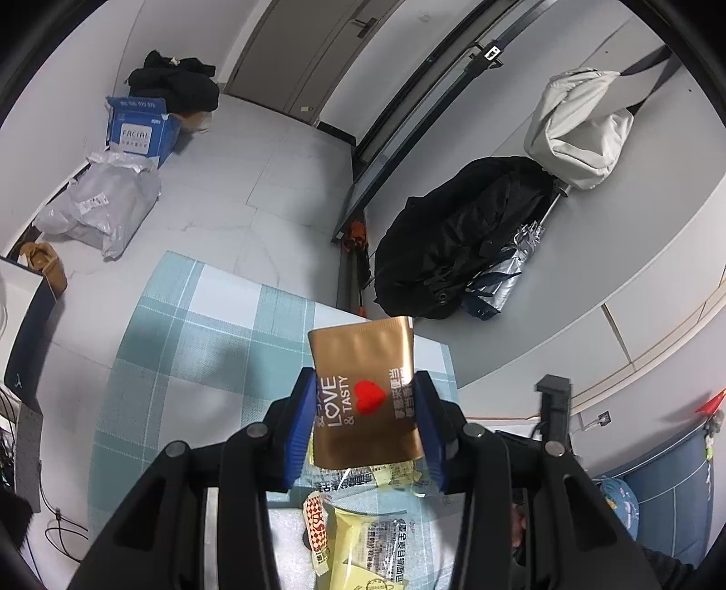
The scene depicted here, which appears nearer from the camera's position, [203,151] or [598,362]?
[598,362]

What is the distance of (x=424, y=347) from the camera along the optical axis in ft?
1.383

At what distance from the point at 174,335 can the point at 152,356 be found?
32mm

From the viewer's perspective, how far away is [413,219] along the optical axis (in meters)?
0.638

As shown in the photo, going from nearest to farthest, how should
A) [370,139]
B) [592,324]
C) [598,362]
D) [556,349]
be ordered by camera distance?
[592,324], [556,349], [598,362], [370,139]

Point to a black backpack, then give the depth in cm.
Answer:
(458,241), 48.6 cm

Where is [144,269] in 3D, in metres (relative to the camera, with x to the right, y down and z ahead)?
(-0.636, -0.116, 0.625)

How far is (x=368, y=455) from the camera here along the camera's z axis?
0.108 m

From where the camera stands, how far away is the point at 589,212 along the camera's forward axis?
373 millimetres

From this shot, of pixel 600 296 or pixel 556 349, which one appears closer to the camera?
pixel 600 296

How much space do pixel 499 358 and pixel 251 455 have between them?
53.4cm

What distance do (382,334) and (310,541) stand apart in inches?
8.01

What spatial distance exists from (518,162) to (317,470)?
61.7cm

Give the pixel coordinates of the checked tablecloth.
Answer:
[191,345]

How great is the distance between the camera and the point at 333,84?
165.9 centimetres

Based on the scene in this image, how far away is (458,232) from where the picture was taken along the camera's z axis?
477 millimetres

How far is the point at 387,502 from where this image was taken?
0.829ft

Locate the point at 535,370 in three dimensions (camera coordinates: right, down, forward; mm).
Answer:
(397, 140, 542)

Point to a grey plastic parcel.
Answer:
(98, 204)

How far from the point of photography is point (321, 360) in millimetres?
116

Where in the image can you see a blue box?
[139,127]
